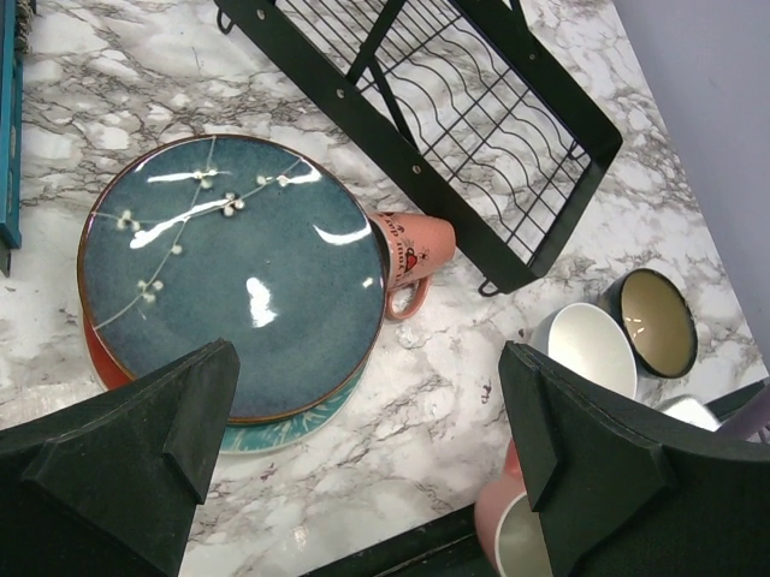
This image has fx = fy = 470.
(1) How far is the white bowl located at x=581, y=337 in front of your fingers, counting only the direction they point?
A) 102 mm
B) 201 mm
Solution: B
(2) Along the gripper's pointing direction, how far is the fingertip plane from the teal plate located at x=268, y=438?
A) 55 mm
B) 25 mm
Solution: A
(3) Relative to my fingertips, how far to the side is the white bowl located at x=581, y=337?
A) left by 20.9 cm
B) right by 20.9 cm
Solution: B
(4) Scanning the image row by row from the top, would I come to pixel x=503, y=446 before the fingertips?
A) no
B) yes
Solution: A
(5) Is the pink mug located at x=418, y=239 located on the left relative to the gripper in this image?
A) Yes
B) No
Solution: B
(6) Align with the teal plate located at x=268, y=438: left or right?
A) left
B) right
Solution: A
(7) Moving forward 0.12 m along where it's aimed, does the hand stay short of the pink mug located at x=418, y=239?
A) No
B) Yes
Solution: B
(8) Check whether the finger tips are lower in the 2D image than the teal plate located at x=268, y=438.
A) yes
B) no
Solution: B
